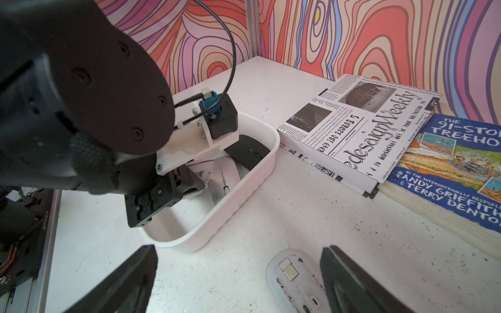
Query: How deep is the box at (242, 198) relative to the fingertips, in the gripper's pointing direction?
A) 290 millimeters B) 85 millimeters C) 536 millimeters D) 157 millimeters
Result: D
Query: Horizontal and vertical move so the jaws point at the overturned white mouse at (296, 281)?
A) left by 64 millimeters, down by 133 millimeters B) left by 64 millimeters, up by 133 millimeters C) right by 64 millimeters, down by 133 millimeters D) right by 64 millimeters, up by 133 millimeters
Result: C
Query: How far ahead along the tool axis is the overturned white mouse at (296, 281) from the TCP?
A) 64 millimeters B) 33 millimeters C) 124 millimeters D) 242 millimeters
Result: A
Query: Is the gripper's aim off the box at (242, 198) by no more than 44 millimeters?
A) No B) Yes
Result: A
